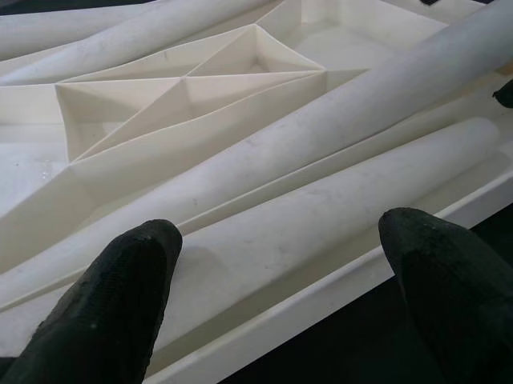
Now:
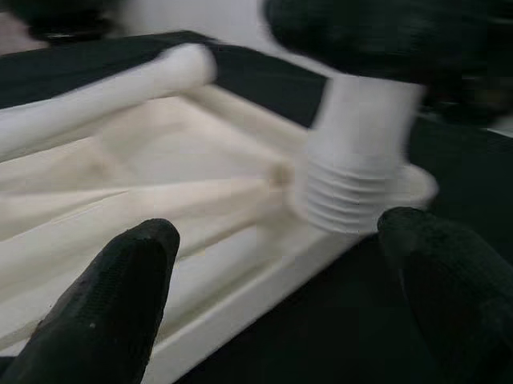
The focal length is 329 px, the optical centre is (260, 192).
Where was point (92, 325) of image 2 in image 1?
on the gripper
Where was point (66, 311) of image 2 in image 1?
on the gripper
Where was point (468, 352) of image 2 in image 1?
on the gripper
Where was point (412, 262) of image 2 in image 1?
on the gripper
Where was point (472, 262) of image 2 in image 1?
on the gripper
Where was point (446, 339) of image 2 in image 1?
on the gripper
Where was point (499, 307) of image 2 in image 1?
on the gripper
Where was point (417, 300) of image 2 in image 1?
on the gripper
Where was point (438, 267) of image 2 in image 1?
on the gripper
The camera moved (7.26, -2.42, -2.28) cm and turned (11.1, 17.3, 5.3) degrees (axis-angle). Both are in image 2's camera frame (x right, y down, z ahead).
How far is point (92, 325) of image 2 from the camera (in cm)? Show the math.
In image 1: it moves with the camera, so can't triangulate
Depth by eye ≈ 5.9 cm
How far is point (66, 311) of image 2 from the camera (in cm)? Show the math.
In image 1: it moves with the camera, so can't triangulate
Depth by eye ≈ 6.0 cm
